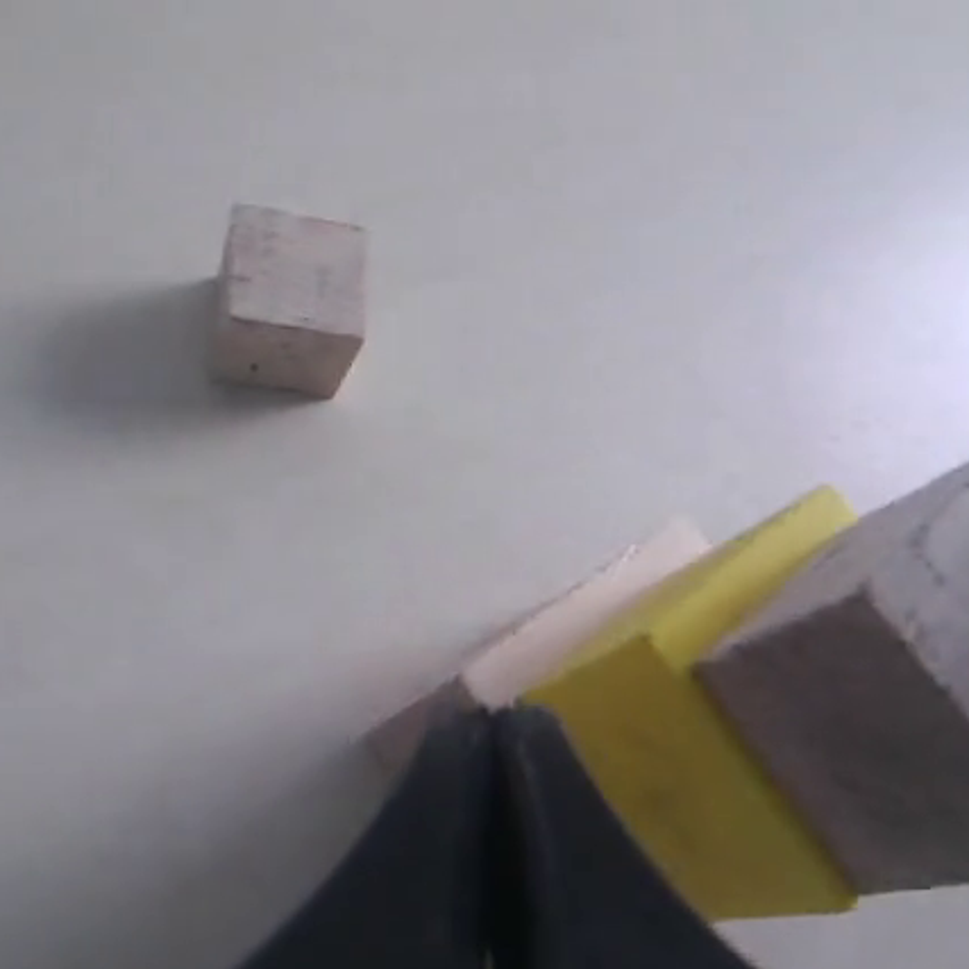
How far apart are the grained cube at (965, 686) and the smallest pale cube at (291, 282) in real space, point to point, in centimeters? 22 cm.
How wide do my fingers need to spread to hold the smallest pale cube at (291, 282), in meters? 0.04 m.
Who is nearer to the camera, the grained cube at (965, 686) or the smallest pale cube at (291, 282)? The grained cube.
